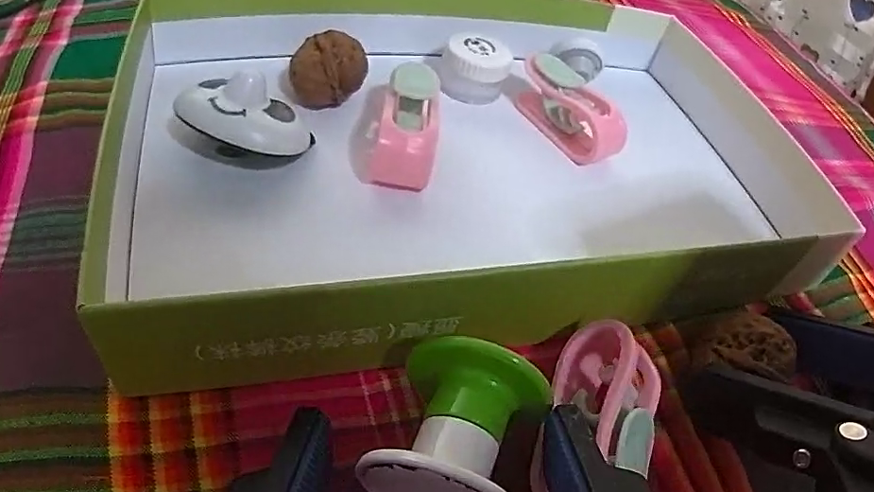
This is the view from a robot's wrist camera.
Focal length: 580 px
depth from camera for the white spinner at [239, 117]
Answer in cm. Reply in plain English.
Seen from the camera, the white spinner at [239, 117] lies at a depth of 15.7 cm.

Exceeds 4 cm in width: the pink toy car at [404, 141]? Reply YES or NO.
NO

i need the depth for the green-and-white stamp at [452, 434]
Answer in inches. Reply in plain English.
From the lens, the green-and-white stamp at [452, 434] is about 4.2 in away.

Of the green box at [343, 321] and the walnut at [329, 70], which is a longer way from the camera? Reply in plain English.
Between the green box at [343, 321] and the walnut at [329, 70], the one lying at greater depth is the walnut.

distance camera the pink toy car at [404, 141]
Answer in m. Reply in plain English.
In this image, the depth of the pink toy car at [404, 141] is roughly 0.168 m.

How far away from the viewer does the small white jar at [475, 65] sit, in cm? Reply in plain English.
The distance from the camera to the small white jar at [475, 65] is 20.7 cm.

